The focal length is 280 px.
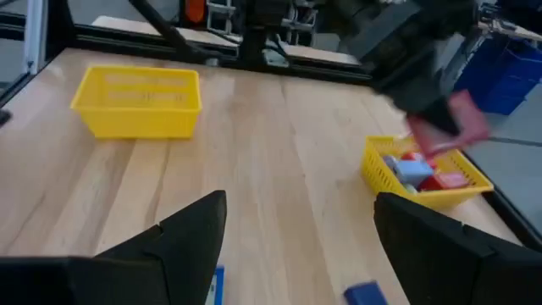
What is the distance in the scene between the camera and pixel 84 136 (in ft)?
1.191

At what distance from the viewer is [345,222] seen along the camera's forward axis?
34.5cm

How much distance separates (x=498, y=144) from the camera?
7.590 ft

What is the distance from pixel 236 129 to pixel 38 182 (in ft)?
0.839

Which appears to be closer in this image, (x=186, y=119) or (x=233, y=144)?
(x=186, y=119)

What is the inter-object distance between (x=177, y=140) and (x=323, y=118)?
0.266 metres

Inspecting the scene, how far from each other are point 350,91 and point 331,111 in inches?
4.40

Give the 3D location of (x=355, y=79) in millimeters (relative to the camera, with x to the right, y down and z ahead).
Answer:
(195, -176, 644)

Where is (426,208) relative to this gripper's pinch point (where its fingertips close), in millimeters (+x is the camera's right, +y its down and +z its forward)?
(38, -1, -24)

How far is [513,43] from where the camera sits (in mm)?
2431

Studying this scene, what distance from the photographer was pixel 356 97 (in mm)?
599

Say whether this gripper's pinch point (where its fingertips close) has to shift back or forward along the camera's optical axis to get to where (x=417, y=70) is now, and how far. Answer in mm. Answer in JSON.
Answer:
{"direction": "forward", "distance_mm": 132}

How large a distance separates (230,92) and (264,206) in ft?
0.850

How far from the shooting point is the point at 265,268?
28.2cm

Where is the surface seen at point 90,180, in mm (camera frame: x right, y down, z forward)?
(-213, 31, 317)

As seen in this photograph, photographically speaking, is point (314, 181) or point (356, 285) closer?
point (356, 285)

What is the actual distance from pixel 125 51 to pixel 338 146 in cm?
45.1

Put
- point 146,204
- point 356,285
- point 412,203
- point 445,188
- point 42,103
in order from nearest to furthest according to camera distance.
point 412,203 < point 356,285 < point 146,204 < point 445,188 < point 42,103

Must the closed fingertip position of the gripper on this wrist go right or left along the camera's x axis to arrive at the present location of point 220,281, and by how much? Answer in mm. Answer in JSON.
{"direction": "left", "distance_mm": 59}

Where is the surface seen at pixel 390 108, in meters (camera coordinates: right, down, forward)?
(0.258, -0.101, 0.597)

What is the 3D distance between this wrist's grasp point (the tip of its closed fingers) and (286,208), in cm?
23.9

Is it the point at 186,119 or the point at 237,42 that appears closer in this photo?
the point at 186,119

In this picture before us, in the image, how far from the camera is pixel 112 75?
408mm

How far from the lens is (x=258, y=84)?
55.8 cm

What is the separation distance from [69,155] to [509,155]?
2.887 meters

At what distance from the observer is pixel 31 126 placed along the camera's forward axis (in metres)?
0.359

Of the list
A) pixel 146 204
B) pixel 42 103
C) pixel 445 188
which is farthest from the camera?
pixel 42 103
